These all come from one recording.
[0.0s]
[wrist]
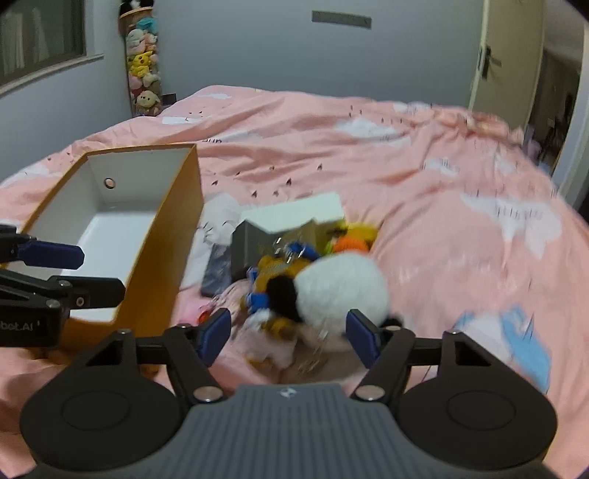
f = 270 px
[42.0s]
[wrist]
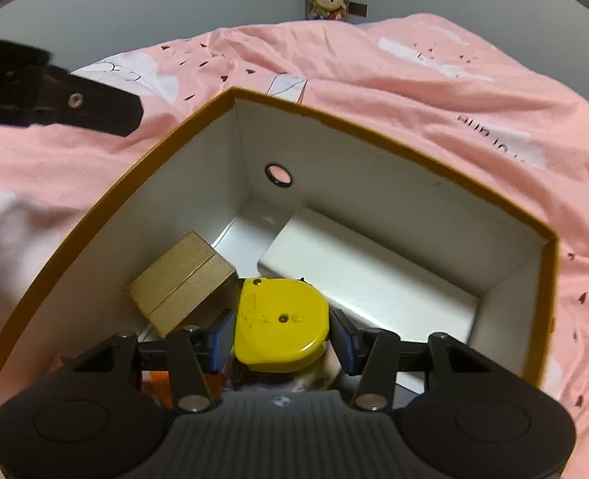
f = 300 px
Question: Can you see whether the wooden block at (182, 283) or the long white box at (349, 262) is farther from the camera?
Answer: Looks like the long white box.

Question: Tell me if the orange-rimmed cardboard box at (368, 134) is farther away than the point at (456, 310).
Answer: No

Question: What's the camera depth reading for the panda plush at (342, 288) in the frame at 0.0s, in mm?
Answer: It's about 193 millimeters away.

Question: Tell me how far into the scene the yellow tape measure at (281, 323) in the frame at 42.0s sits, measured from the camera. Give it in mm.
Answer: I'd estimate 132 millimeters.

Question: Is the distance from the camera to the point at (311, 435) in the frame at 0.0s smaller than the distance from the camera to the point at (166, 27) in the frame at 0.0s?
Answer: Yes

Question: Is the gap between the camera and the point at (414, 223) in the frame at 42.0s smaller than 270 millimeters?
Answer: Yes

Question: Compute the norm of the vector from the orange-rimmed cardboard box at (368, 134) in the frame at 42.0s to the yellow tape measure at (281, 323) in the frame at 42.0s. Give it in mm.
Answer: Around 103 millimeters, point to point.

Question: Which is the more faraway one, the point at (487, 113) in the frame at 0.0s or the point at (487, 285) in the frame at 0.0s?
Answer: The point at (487, 113) in the frame at 0.0s.

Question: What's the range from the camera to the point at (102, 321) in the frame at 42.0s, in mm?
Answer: Approximately 152 millimeters.

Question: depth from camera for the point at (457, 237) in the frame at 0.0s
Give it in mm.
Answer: Approximately 273 millimeters.

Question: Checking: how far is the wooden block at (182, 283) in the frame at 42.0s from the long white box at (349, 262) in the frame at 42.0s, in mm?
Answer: Best guess: 110 millimeters.

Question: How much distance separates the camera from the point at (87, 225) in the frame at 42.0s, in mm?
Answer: About 122 millimeters.

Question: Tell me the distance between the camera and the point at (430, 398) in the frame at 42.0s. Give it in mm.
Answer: I'd estimate 55 millimeters.

